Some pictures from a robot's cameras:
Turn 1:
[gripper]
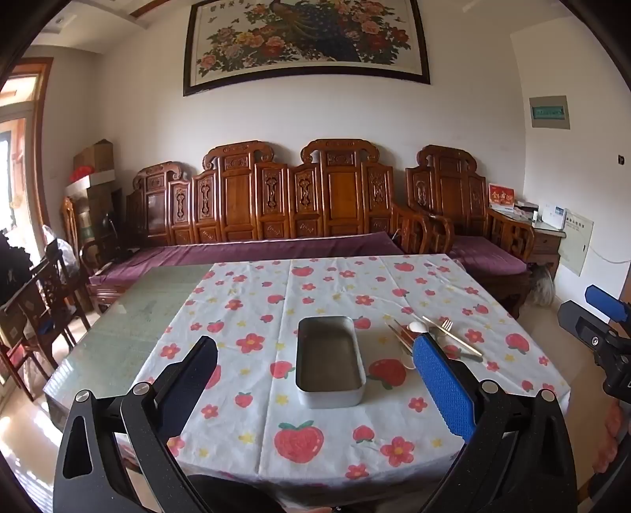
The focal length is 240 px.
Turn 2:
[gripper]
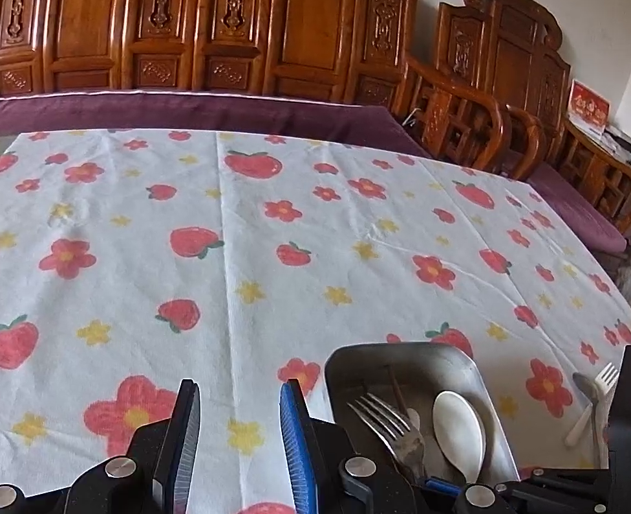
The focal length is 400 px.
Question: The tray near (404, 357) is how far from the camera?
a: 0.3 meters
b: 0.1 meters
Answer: a

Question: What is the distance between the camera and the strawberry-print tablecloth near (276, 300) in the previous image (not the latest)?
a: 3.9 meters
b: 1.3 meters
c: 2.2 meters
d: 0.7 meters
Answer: d

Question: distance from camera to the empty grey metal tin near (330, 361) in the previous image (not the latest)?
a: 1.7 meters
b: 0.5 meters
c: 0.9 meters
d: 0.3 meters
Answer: b

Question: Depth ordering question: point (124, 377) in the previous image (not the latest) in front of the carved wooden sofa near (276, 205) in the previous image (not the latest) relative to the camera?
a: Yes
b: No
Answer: a

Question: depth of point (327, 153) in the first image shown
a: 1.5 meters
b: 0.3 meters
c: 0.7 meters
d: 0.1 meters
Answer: a

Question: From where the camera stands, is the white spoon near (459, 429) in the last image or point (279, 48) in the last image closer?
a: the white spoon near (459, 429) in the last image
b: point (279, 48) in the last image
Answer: a

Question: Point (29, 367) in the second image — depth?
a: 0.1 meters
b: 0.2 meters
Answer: b

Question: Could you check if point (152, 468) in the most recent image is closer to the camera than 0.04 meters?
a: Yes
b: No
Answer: b

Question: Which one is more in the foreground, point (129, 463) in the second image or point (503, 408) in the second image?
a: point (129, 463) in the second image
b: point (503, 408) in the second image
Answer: a

